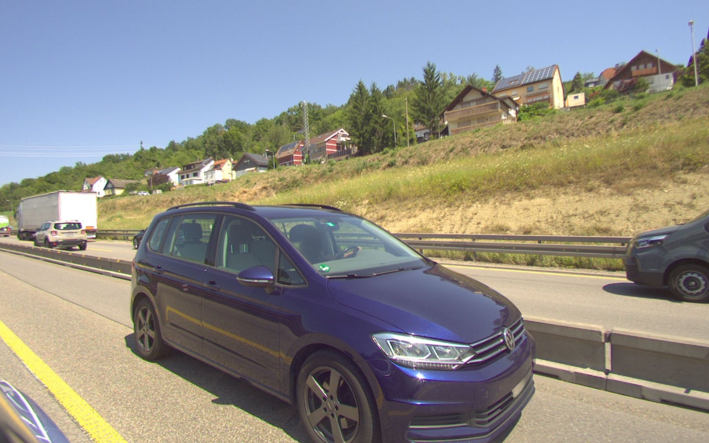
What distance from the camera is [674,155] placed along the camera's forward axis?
1524 cm

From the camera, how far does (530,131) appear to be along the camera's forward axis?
36803 mm

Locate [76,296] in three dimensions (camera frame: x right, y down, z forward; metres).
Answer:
(-5.76, 1.50, 8.15)

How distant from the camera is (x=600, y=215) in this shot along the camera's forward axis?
14940 millimetres

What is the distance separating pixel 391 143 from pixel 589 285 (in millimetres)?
58822

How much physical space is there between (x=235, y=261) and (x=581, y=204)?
1476cm

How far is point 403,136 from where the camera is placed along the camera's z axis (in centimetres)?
6625

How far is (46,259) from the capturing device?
1610 centimetres

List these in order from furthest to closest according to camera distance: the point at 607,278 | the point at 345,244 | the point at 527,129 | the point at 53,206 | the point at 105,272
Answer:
1. the point at 527,129
2. the point at 53,206
3. the point at 105,272
4. the point at 607,278
5. the point at 345,244

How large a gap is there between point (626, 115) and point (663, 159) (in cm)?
1878

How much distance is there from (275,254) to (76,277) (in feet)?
30.7

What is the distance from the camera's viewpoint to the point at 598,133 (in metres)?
31.8

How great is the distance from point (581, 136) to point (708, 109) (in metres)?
7.51

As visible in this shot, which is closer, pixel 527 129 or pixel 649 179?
pixel 649 179

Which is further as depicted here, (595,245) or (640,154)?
(640,154)

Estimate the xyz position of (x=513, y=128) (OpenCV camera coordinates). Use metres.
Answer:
(15.37, -8.78, 38.71)

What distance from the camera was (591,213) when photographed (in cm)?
1519

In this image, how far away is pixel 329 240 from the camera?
178 inches

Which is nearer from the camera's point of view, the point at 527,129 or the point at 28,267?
the point at 28,267

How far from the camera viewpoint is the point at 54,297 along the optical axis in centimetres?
793

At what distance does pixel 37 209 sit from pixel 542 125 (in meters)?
45.5

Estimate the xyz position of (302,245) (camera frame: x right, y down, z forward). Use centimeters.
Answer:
(-61, 27, 462)

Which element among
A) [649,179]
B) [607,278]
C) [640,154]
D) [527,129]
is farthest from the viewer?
[527,129]
